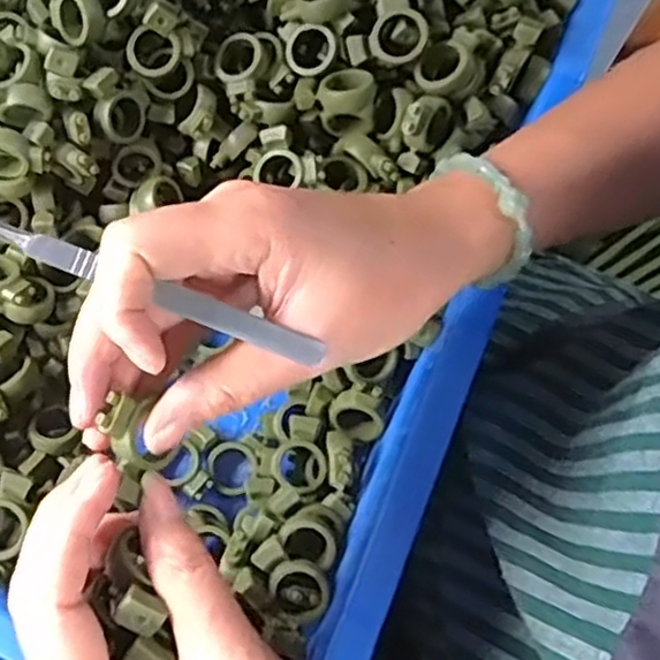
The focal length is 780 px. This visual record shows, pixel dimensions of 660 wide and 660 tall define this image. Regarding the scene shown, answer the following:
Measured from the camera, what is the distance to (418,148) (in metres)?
0.394

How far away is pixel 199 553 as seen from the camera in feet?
0.841

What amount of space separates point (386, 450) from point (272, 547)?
0.246ft

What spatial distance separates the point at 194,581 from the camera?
0.821 feet

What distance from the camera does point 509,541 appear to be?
1.101 feet

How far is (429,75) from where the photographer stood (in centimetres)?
39.6

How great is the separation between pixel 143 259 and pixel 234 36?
0.667 ft

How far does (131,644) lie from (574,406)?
0.767 feet

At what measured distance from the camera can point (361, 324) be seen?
10.56 inches

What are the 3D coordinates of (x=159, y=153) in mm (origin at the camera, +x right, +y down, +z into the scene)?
(-91, -93, 392)

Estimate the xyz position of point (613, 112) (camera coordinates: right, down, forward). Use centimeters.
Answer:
(10.3, -8.5, 32.3)

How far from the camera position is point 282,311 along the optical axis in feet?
0.846

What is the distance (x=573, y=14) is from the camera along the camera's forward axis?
423 millimetres

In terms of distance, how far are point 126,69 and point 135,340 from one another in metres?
0.198

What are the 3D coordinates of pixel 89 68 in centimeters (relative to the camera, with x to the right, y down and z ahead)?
(-12.3, -13.3, 37.0)

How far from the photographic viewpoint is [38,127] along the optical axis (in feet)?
1.163
